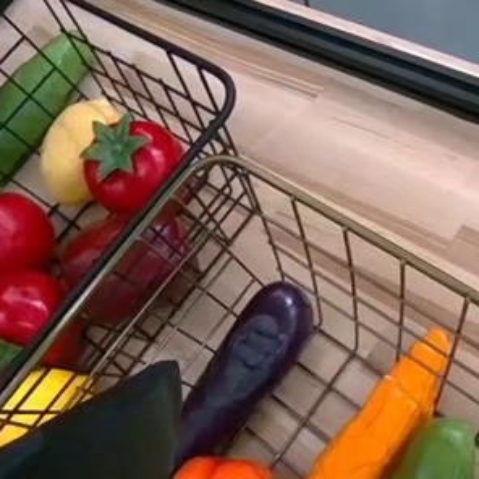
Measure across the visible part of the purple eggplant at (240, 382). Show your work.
Real size ≈ 3.7 cm
Endpoints: (210, 362), (262, 397)
Apparent size = √((262 − 210)² + (397 − 362)²) = 63 px
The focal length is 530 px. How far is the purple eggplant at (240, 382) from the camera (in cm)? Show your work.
Distance from the camera = focal length × real size / apparent size = 530 × 3.7 / 63 = 31.1 cm
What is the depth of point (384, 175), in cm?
36.6
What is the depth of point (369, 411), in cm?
27.8
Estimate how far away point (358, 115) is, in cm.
38.9
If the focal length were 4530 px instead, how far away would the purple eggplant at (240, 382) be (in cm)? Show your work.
Distance from the camera = focal length × real size / apparent size = 4530 × 3.7 / 63 = 266.0 cm
